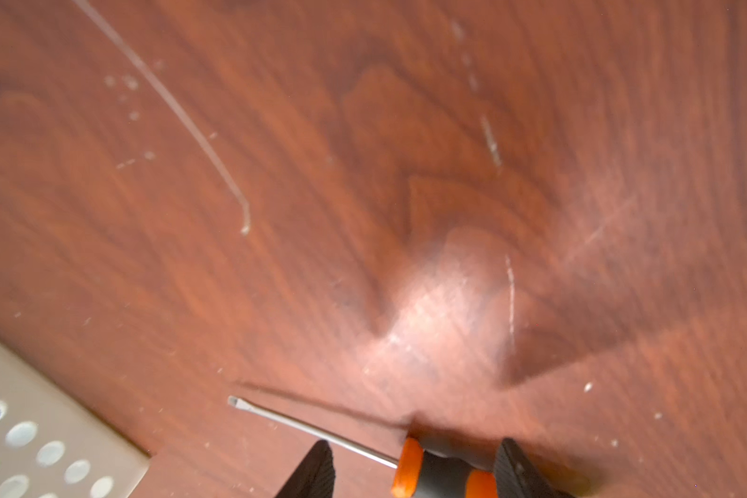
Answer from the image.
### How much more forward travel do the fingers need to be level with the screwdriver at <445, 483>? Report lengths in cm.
about 0.6 cm

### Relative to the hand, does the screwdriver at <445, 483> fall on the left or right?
right

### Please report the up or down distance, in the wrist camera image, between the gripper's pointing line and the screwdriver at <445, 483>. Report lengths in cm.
down 2.1 cm

